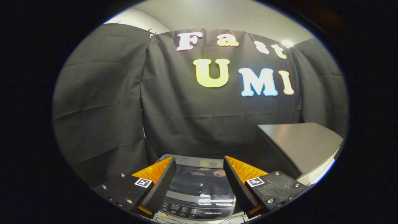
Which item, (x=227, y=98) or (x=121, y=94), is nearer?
(x=121, y=94)

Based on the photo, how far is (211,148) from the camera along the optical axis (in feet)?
2.85

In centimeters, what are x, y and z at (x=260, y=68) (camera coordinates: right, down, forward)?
(54.3, -51.0, 74.3)

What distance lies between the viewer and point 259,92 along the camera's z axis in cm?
78.0

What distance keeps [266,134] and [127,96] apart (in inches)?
33.54

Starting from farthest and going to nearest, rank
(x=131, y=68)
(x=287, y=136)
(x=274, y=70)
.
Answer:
1. (x=274, y=70)
2. (x=131, y=68)
3. (x=287, y=136)

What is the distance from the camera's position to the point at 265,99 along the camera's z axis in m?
0.78

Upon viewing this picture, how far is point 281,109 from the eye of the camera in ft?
2.48

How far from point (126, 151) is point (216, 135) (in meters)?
0.75

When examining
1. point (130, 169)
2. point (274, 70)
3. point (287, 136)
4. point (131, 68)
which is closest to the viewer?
point (287, 136)

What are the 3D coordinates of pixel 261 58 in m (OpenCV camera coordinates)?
(0.598, -0.655, 0.723)

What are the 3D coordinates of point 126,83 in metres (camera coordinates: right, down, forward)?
(-0.576, -0.289, 0.587)

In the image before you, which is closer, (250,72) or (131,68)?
(131,68)

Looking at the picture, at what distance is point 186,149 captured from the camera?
2.815 ft

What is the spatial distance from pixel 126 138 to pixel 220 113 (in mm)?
782

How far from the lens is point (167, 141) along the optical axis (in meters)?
0.81

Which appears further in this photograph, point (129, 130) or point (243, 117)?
point (243, 117)

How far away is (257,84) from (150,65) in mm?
967

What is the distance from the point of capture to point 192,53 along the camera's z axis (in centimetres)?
77.5

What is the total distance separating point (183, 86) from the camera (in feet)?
2.59

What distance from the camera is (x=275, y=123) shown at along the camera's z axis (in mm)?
790

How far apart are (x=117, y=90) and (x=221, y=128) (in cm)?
89.8

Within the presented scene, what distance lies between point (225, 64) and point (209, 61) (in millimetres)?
151
